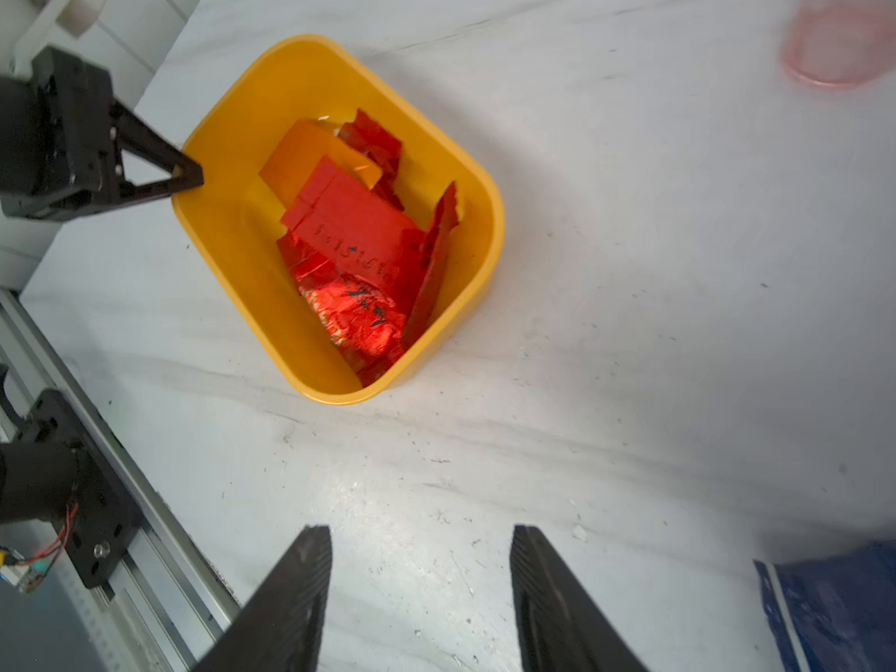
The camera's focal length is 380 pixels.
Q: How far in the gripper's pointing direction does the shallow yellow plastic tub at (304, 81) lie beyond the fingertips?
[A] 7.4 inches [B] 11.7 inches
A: [B] 11.7 inches
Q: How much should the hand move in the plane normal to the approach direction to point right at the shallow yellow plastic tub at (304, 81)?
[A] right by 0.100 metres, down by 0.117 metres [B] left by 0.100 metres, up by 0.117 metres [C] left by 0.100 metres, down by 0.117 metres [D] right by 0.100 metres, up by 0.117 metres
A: [B] left by 0.100 metres, up by 0.117 metres
